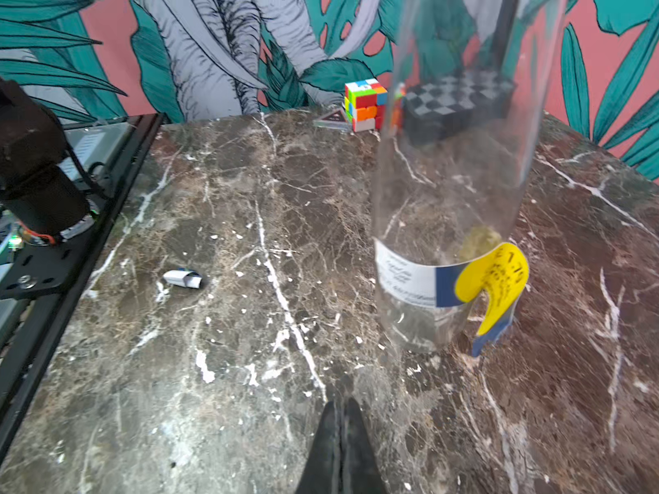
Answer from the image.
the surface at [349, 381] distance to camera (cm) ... 22.2
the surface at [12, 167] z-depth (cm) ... 27.0
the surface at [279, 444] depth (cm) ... 19.8
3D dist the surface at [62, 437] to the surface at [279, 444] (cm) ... 16.6
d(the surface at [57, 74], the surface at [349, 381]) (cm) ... 69.2
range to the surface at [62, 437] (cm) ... 21.2
